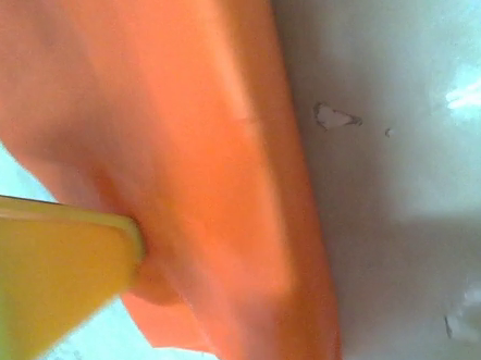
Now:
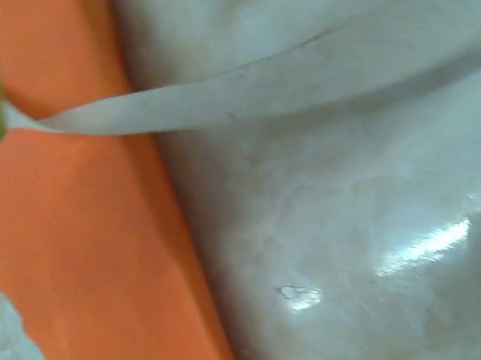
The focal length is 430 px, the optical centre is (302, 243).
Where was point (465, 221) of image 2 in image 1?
out of view
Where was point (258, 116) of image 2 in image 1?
out of view
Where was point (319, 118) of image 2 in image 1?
out of view
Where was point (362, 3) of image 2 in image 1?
out of view
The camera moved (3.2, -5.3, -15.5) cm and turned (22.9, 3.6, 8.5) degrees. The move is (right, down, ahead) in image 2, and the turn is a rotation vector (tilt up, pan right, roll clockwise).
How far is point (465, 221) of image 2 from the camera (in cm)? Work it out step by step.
Same point in image 1: out of view, so can't triangulate
Estimated depth ~ 17.2 cm
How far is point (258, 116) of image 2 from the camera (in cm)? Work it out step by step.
Same point in image 1: out of view, so can't triangulate
Estimated depth ~ 21.9 cm
